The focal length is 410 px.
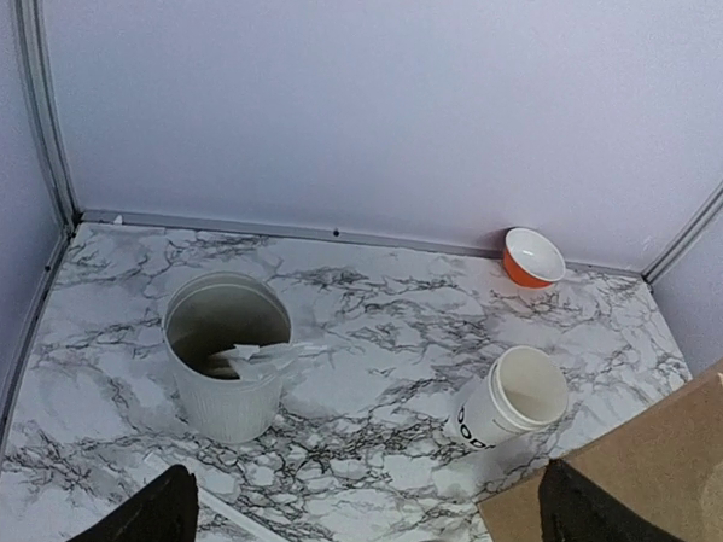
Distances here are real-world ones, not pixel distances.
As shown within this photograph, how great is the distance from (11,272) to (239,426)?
37.5cm

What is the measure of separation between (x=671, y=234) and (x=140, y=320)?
1.014 metres

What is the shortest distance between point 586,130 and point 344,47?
0.376m

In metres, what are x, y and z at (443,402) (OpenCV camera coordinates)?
(0.101, 0.161, 0.476)

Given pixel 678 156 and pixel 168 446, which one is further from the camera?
pixel 678 156

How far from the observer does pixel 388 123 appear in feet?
1.667

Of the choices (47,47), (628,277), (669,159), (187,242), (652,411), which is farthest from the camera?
(628,277)

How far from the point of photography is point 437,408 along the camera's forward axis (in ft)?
1.536

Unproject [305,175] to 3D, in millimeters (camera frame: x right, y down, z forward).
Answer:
(-78, -134, 558)

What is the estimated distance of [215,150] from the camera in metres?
0.508

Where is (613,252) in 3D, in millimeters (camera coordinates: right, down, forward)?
(538, -41, 757)

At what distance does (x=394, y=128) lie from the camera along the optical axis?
0.514 meters

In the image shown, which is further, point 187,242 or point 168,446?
point 187,242

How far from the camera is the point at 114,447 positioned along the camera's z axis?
1.117 ft

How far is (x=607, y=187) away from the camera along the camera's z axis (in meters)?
0.618

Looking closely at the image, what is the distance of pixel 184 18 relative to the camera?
0.369 metres

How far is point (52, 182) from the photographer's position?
0.469 metres

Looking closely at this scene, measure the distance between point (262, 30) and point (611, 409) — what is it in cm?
70.7

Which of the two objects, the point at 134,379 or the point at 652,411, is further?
the point at 134,379

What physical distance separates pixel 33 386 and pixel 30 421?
0.043 metres

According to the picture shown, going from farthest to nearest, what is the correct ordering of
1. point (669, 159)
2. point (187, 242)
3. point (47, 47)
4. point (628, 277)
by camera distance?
point (628, 277) > point (669, 159) > point (187, 242) > point (47, 47)

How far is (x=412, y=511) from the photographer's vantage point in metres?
0.378

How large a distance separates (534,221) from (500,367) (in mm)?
366
